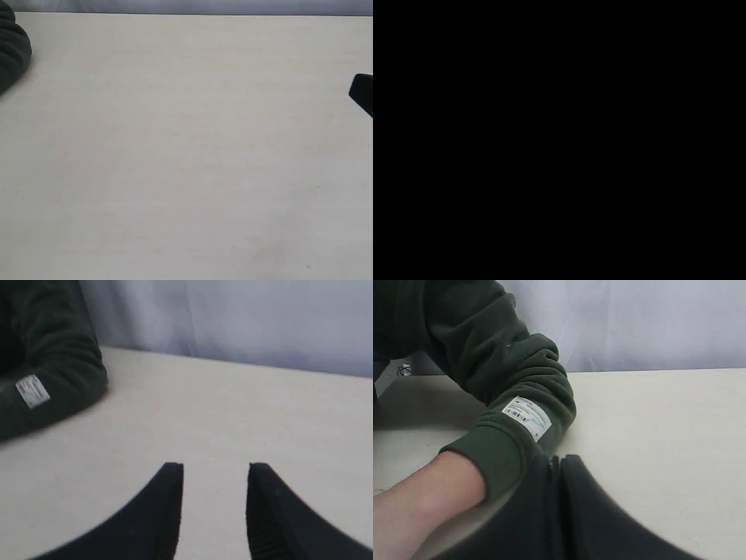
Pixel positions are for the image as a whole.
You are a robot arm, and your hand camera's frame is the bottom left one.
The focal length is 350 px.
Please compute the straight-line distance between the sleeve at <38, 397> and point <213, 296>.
37.8 cm
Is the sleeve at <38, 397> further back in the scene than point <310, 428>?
Yes
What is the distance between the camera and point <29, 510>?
49.4 cm
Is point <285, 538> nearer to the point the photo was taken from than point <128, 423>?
Yes
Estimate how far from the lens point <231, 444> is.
52.9 cm
